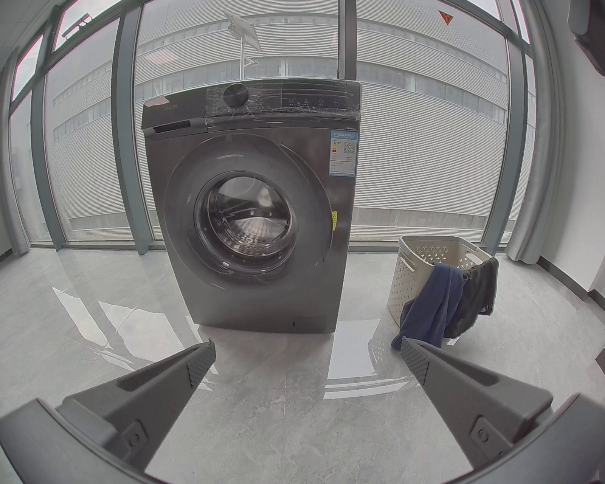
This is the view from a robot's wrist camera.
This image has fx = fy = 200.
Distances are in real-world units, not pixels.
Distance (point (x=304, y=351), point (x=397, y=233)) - 1.125 meters
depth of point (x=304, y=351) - 0.654 meters
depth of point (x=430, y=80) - 0.917 meters
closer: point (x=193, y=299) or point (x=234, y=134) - point (x=234, y=134)
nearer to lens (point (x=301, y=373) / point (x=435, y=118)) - point (x=301, y=373)
